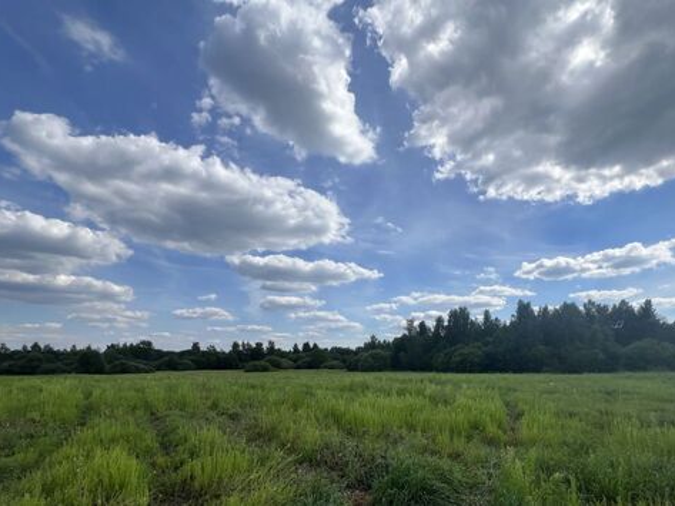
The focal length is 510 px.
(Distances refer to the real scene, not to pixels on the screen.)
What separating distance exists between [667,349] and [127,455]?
8734 cm

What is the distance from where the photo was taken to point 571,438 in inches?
397

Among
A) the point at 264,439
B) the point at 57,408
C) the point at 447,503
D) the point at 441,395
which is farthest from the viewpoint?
the point at 441,395

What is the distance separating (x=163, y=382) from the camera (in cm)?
1953

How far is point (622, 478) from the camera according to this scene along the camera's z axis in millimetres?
6857

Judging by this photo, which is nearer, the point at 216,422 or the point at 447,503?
the point at 447,503

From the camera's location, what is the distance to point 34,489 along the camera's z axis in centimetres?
597

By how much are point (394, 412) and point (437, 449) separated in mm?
2997

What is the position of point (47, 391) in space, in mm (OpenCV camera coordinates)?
(-7836, 3767, 14289)

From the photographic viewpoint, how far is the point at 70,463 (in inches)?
266

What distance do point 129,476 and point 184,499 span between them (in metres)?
0.73

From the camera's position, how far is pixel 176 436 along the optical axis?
8809 millimetres

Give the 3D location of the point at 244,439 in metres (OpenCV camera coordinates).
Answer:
(-1.56, 3.18, 8.76)

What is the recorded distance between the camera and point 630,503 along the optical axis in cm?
620

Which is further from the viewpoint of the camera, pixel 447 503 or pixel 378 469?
pixel 378 469

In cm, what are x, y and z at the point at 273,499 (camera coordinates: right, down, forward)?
(-74, 288, 600)

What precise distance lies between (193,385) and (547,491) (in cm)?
1324

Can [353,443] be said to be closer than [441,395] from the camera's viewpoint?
Yes

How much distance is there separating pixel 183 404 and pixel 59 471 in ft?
22.0

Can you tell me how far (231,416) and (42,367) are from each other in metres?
81.7

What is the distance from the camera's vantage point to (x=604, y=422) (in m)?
12.7

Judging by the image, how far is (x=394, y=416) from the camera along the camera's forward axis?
11548mm

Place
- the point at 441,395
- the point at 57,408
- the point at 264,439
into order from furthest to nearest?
the point at 441,395
the point at 57,408
the point at 264,439
